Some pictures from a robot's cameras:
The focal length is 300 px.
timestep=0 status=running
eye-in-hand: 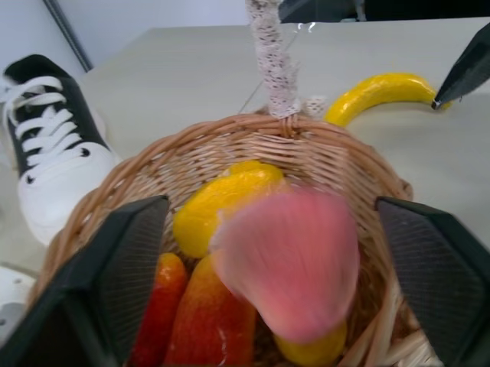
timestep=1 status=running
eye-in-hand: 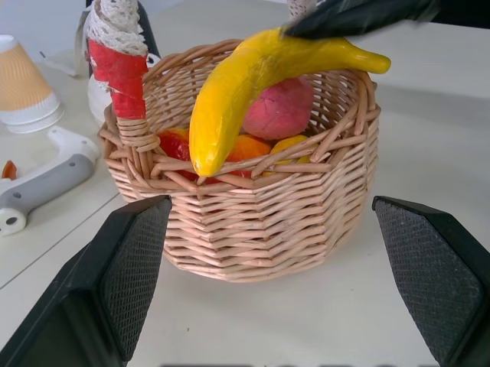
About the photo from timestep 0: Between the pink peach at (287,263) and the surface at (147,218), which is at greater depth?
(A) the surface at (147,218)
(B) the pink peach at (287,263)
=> (B) the pink peach at (287,263)
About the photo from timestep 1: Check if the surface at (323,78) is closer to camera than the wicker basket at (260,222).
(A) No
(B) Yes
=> (A) No
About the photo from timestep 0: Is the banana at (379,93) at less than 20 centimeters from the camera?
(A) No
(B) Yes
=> (A) No
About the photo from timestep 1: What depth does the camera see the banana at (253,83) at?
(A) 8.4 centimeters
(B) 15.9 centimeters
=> (B) 15.9 centimeters
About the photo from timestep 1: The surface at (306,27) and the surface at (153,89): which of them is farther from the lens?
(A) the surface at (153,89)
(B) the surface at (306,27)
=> (A) the surface at (153,89)
